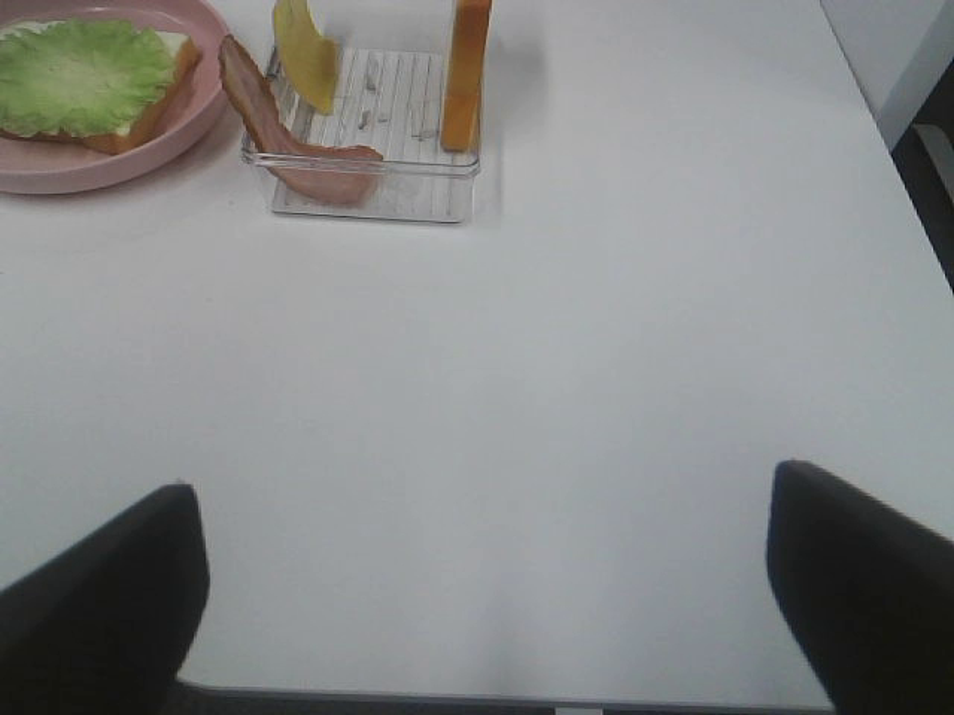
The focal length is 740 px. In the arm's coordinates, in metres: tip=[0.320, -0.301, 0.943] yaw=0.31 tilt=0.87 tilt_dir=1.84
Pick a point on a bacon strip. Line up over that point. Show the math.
Bacon strip: at (246, 88)
Where the gripper would land: (437, 658)
Offset right in the image ≈ -0.112 m
Offset up in the image ≈ 0.284 m
Image right, in the arm's axes = (cos(yaw), sin(yaw)) = (cos(0.31), sin(0.31)) = (0.952, 0.305)
Image up, in the arm's axes = (-sin(yaw), cos(yaw)) = (-0.305, 0.952)
Move = offset right × image right + offset up × image up = -0.112 × (0.952, 0.305) + 0.284 × (-0.305, 0.952) = (-0.193, 0.236) m
Target = tip + move = (0.320, -0.301) + (-0.193, 0.236) = (0.127, -0.065) m
Distance to move = √((-0.193)² + 0.236²) = 0.305 m
Lined up already (within 0.02 m)? 0.305 ≥ 0.02, so no
